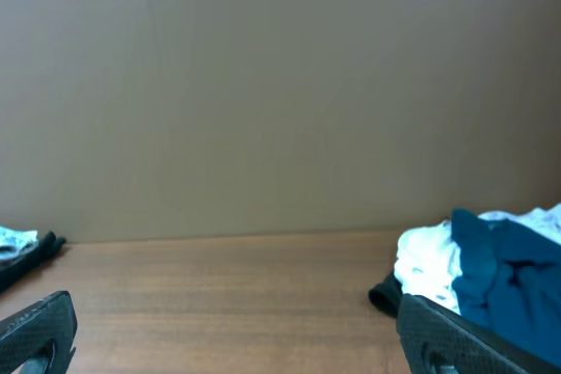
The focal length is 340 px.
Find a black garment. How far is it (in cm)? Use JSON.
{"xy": [384, 295], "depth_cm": 41.0}
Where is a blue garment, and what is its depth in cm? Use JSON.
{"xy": [515, 286], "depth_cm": 37.2}
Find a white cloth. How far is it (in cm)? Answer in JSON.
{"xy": [428, 269], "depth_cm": 44.6}
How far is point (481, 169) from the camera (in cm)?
55.7
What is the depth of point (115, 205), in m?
0.68
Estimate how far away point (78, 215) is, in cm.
70.6
